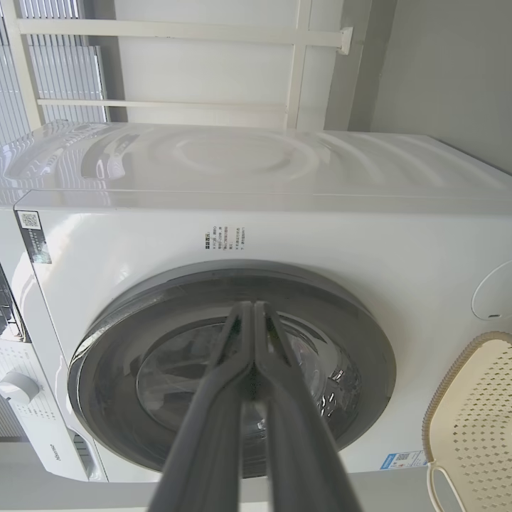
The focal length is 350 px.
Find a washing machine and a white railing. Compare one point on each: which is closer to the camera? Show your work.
Washing machine: pixel (113, 228), depth ~ 39.1 cm
White railing: pixel (296, 36), depth ~ 107.4 cm
Comparison: 39.1 < 107.4
Answer: washing machine
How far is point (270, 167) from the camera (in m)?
0.54
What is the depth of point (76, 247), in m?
0.40
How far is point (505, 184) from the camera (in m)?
0.52
